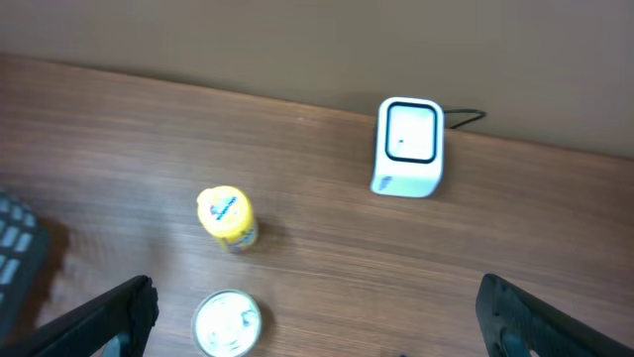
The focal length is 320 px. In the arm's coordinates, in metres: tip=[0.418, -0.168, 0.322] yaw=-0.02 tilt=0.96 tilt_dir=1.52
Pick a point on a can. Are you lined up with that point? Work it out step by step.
Can: at (228, 316)
Spot straight below the gripper: (300, 339)
Error right in the picture ≈ -0.084 m
Error up in the picture ≈ 0.021 m
Picture right, in the arm's axes = (cos(yaw), sin(yaw)) = (cos(-0.02), sin(-0.02)) = (1.000, -0.020)
Picture up, in the arm's axes = (-sin(yaw), cos(yaw)) = (0.020, 1.000)
Move = error right × picture right + error up × picture up = -0.084 × (1.000, -0.020) + 0.021 × (0.020, 1.000) = (-0.084, 0.023) m
New position = tip + move = (0.418, -0.168) + (-0.084, 0.023) = (0.334, -0.145) m
Distance to move = √((-0.084)² + 0.023²) = 0.087 m
Lined up (within 0.02 m)? 0.087 ≥ 0.02, so no
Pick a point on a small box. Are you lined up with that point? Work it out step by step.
Small box: at (410, 125)
Spot straight below the gripper: (300, 339)
Error right in the picture ≈ 0.140 m
Error up in the picture ≈ 0.262 m
Picture right, in the arm's axes = (cos(yaw), sin(yaw)) = (cos(-0.02), sin(-0.02)) = (1.000, -0.020)
Picture up, in the arm's axes = (-sin(yaw), cos(yaw)) = (0.020, 1.000)
Move = error right × picture right + error up × picture up = 0.140 × (1.000, -0.020) + 0.262 × (0.020, 1.000) = (0.145, 0.259) m
New position = tip + move = (0.418, -0.168) + (0.145, 0.259) = (0.563, 0.091) m
Distance to move = √(0.145² + 0.259²) = 0.297 m
Lined up (within 0.02 m)? 0.297 ≥ 0.02, so no
